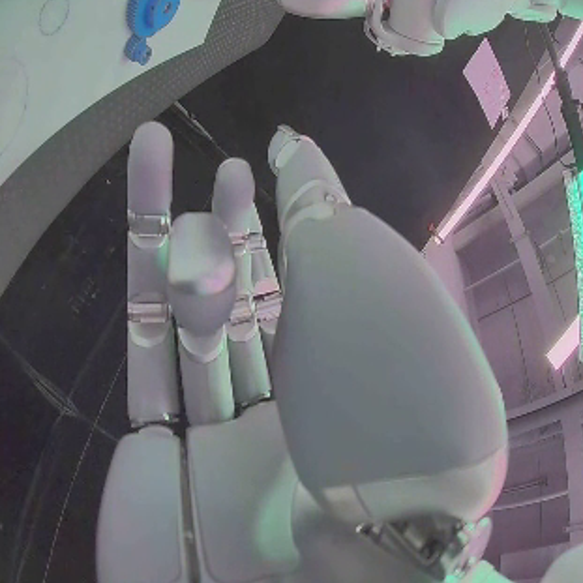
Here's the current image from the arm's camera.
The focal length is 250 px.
Query: Out of the point at [218, 45] and the point at [390, 147], which one is the farther away?
Result: point at [390, 147]
Query: Depth estimate for the point at [516, 347], please. Give it in centimeters. Roughly is fine. Leave out the unit.
Result: 189
Query: Could you estimate how far the point at [482, 287] is from the camera? Give it in centimeters. Roughly is fine. Leave out the unit.
Result: 239
